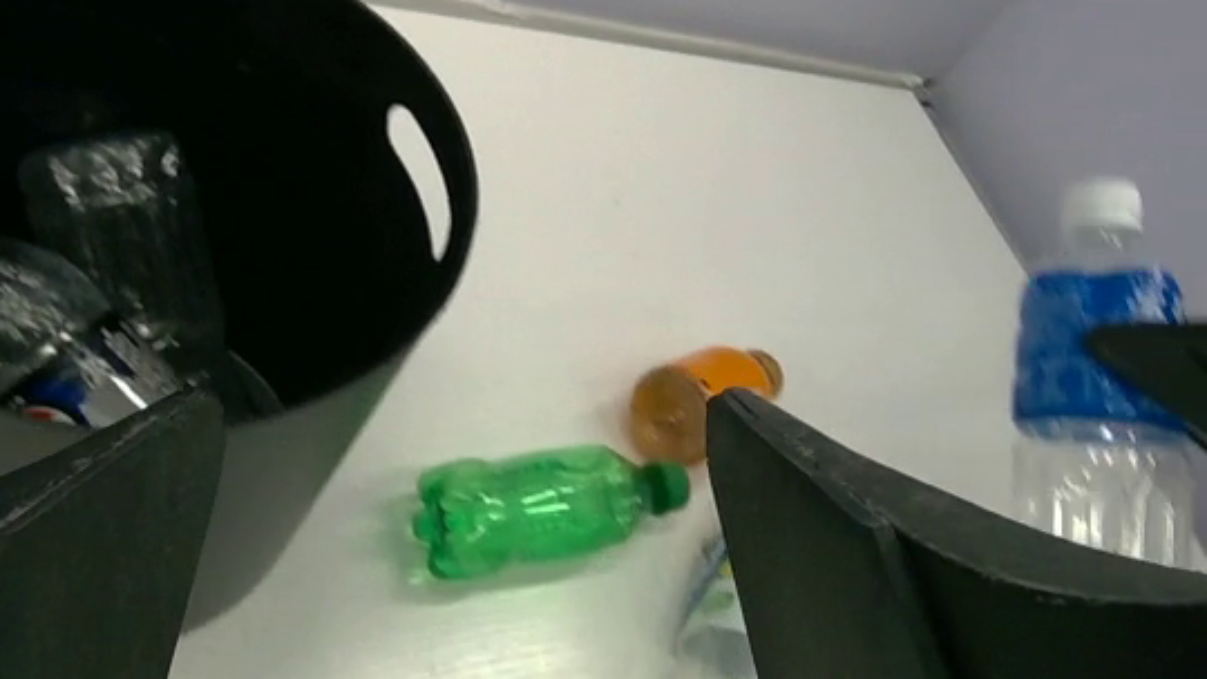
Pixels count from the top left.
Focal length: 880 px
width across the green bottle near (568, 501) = 55 mm
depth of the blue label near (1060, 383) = 360 mm
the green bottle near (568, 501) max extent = 159 mm
